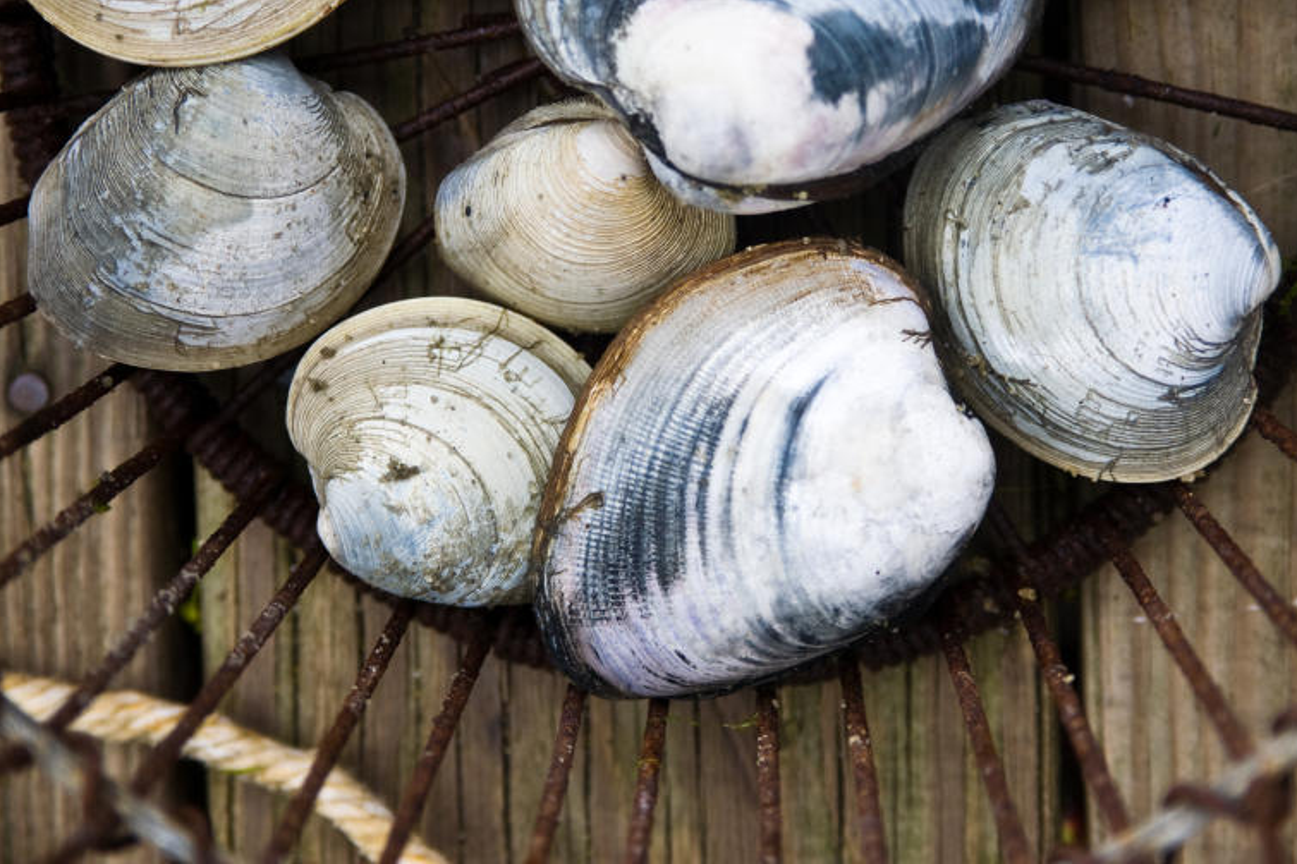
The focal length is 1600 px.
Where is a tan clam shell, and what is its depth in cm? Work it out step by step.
Position in the image: (1091, 291)
Edge pixels: (950, 126), (1229, 445)
Apparent span = √((1229 − 950)² + (445 − 126)²) = 424 px
True span ≈ 8.3 cm
Depth = focal length × true span ÷ apparent span = 1600 × 8.3 ÷ 424 = 31.3 cm
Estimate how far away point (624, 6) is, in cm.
30.2
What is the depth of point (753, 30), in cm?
28.9
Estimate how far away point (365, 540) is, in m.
0.315
